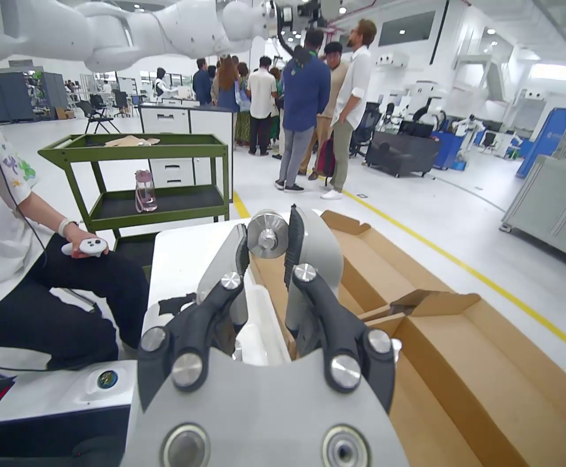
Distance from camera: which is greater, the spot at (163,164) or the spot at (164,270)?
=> The spot at (163,164)
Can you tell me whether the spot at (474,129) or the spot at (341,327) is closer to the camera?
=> The spot at (341,327)
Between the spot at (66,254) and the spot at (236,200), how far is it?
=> 166.4 centimeters
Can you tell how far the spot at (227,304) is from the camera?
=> 8.2 centimeters
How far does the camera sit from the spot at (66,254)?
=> 58.9 centimeters
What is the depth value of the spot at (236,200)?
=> 220.8 centimeters
